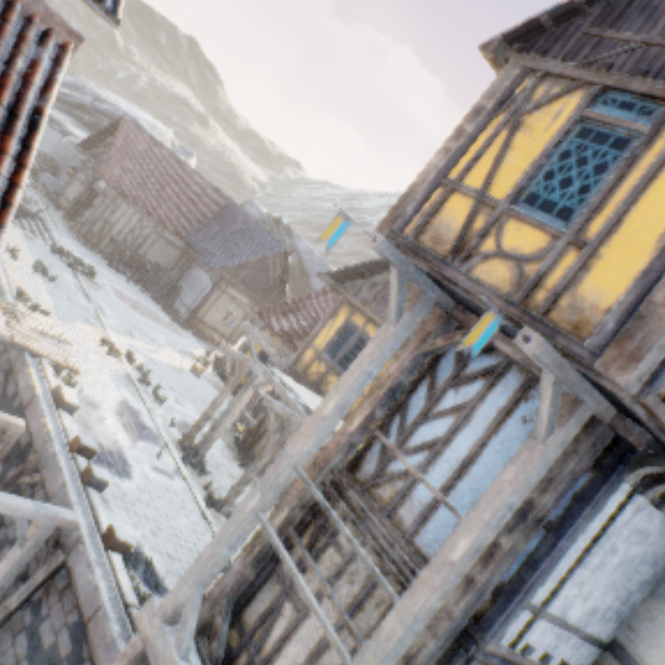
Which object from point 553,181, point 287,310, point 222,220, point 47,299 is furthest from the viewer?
point 222,220

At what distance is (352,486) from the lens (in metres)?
10.8

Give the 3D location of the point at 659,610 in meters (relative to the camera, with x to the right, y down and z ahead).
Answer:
(4.00, 3.32, 10.25)

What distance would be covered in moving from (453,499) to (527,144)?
4489 millimetres

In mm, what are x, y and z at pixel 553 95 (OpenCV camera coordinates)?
(2700, -2970, 8997)

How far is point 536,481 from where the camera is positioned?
27.5 feet

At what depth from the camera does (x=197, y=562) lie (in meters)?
10.6

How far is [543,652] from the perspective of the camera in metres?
9.70

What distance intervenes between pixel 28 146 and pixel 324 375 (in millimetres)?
17777

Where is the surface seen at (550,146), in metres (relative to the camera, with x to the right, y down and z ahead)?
(2.54, -2.24, 8.65)

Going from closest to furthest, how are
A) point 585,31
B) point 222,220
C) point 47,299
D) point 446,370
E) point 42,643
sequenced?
point 585,31, point 446,370, point 42,643, point 47,299, point 222,220

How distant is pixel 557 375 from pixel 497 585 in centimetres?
271

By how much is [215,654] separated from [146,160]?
29.5 meters

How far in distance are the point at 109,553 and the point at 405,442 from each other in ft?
18.7

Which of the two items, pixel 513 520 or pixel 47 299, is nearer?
pixel 513 520

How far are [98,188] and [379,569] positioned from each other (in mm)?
29820

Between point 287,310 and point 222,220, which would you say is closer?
point 287,310

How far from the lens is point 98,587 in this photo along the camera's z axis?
1203 cm

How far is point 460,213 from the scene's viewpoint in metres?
9.13

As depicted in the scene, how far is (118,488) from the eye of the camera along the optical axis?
1556cm

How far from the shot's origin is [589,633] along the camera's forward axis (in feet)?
33.0

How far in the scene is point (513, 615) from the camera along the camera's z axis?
29.2ft

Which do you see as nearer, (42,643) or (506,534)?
(506,534)
